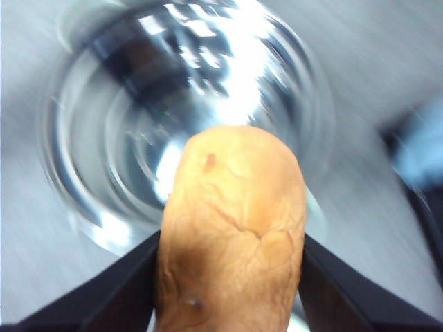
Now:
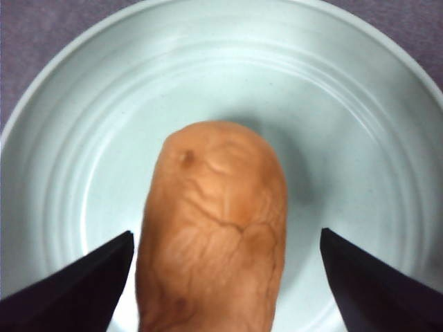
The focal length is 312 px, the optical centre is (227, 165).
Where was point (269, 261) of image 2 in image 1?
moved
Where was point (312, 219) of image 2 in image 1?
out of view
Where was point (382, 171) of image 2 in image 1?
out of view
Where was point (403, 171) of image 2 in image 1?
out of view
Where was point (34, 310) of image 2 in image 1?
on the gripper
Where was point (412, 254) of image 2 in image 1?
out of view
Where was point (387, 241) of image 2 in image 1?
out of view
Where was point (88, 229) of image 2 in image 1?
out of view
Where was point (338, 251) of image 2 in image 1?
on the gripper
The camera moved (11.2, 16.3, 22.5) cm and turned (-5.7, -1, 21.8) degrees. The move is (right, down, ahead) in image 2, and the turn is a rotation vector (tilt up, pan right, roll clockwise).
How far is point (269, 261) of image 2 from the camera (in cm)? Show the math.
In image 1: it moved, so can't triangulate
Depth by eye ≈ 9.5 cm
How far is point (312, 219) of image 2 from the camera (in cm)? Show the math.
In image 1: out of view, so can't triangulate
Depth by eye ≈ 13.9 cm
